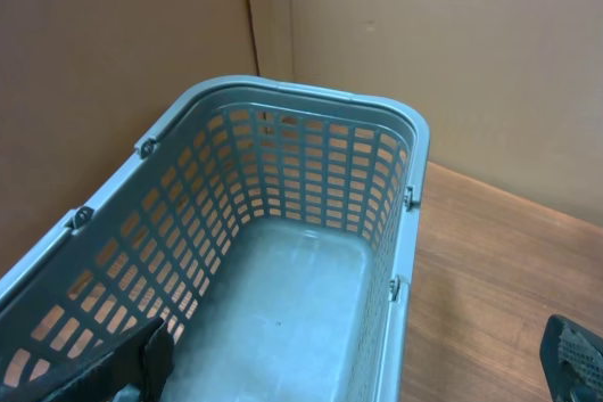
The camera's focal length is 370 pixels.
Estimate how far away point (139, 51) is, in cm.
52.9
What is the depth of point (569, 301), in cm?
60.9
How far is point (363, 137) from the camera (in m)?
0.501
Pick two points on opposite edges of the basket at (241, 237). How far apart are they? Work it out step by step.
Real size: about 30.3 cm
Edges: (52, 228), (414, 260)
Apparent size = sqrt((414 - 52)^2 + (260 - 228)^2) = 363 px
